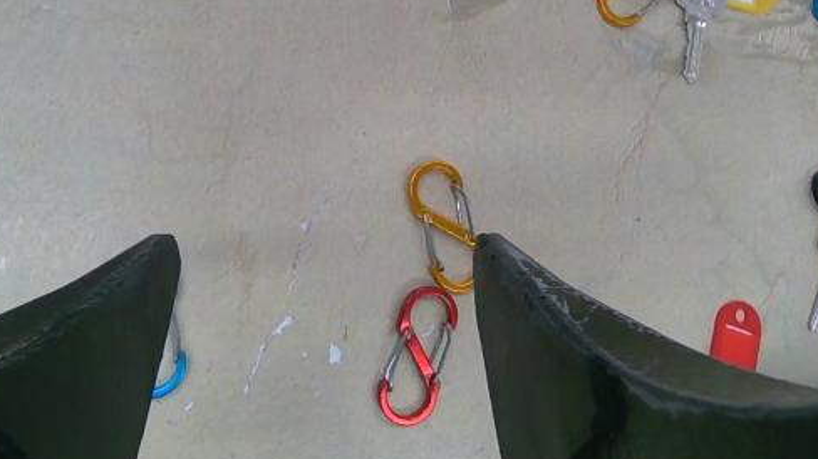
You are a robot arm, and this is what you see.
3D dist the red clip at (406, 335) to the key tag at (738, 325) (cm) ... 15
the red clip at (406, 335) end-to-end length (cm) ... 5
